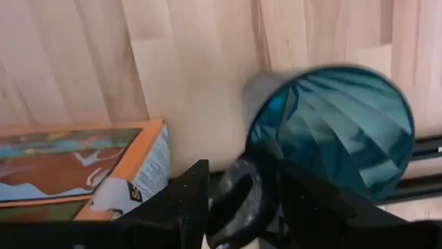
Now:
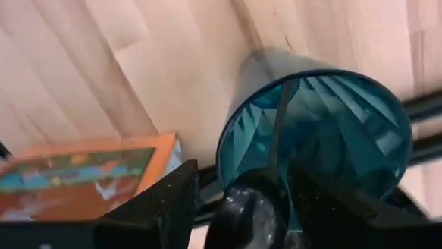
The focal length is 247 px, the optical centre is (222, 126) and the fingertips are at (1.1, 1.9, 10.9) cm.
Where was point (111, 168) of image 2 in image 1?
[94, 142]
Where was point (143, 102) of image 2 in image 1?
[145, 96]
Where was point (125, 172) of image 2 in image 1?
[109, 145]
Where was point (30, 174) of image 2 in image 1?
[0, 145]
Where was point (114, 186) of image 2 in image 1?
[95, 155]
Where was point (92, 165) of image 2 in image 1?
[72, 139]
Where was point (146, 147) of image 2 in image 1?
[133, 128]
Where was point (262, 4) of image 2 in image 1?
[278, 32]
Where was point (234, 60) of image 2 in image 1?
[244, 71]
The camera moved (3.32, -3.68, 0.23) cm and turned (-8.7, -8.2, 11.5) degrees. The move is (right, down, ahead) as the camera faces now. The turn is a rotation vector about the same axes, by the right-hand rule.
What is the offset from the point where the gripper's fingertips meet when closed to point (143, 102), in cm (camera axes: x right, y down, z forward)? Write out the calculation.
Same point in image 1: (145, 96)
Lens distortion: small
Corrected for the turn = (145, 96) rotated by (8.7, 8.2, -11.5) degrees = (173, 71)
Shift in y = 71 − 102 = -31 px
Pixels from centre = 71 − 126 = -55 px
Depth = (focal length × move down − pixels from centre × move ahead) / shift = (247 × (-3.68) − (-55) × 0.23) / (-31) = (-908.96 − (-12.65)) / (-31) = -896.31 / (-31) = 28.9 cm
Right of the camera = (x − centre x) × depth / focal length = (143 − 222) × 28.9 / 247 = -9.2 cm
Down from the camera = (y − centre y) × depth / focal length = (102 − 126) × 28.9 / 247 = -2.8 cm
From the fingertips = (right, down, depth) − fingertips = (-9.2, -2.8, 28.9) − (1.1, 1.9, 10.9) = (-10.3, -4.7, 18.0) cm
Between the fingers? no
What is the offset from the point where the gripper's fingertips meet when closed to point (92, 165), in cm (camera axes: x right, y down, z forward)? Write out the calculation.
Same point in image 1: (72, 139)
Lens distortion: small
Corrected for the turn = (72, 139) rotated by (8.7, 8.2, -11.5) degrees = (119, 126)
Shift in y = 126 − 165 = -39 px
Pixels from centre = 126 − 126 = 0 px
Depth = (focal length × move down − pixels from centre × move ahead) / shift = (247 × (-3.68) − 0 × 0.23) / (-39) = (-908.96 − 0) / (-39) = -908.96 / (-39) = 23.3 cm
Right of the camera = (x − centre x) × depth / focal length = (92 − 222) × 23.3 / 247 = -12.3 cm
Down from the camera = (y − centre y) × depth / focal length = (165 − 126) × 23.3 / 247 = 3.7 cm
From the fingertips = (right, down, depth) − fingertips = (-12.3, 3.7, 23.3) − (1.1, 1.9, 10.9) = (-13.4, 1.8, 12.4) cm
Between the fingers? no
